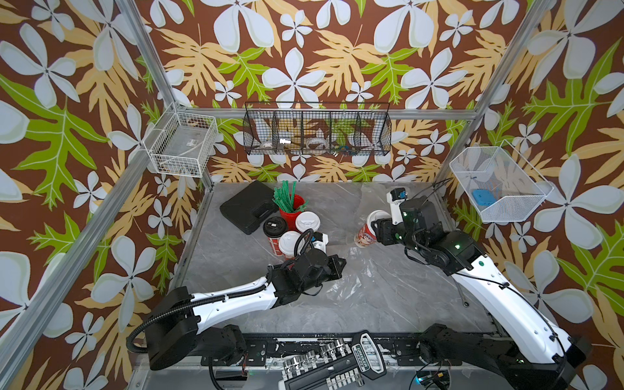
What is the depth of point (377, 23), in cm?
73.0
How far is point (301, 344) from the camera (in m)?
0.777
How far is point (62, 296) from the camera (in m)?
0.484
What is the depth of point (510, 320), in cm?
41.2
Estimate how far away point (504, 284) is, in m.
0.429
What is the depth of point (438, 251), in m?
0.473
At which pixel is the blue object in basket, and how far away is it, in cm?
(483, 196), 82.2 cm
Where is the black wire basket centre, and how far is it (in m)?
(286, 128), 1.011 m
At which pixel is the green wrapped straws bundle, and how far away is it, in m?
(284, 195), 0.962 m
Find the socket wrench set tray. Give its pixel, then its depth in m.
(336, 365), 0.728 m
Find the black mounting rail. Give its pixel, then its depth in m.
(257, 350), 0.759 m
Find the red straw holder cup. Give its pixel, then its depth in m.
(288, 219), 0.878 m
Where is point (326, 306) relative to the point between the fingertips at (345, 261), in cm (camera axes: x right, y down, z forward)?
-6.5, 14.2, -1.3
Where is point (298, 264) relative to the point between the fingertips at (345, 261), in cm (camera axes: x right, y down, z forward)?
-14.4, -3.2, -18.0
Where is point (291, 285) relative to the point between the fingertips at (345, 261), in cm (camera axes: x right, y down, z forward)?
-16.1, 2.2, -17.5
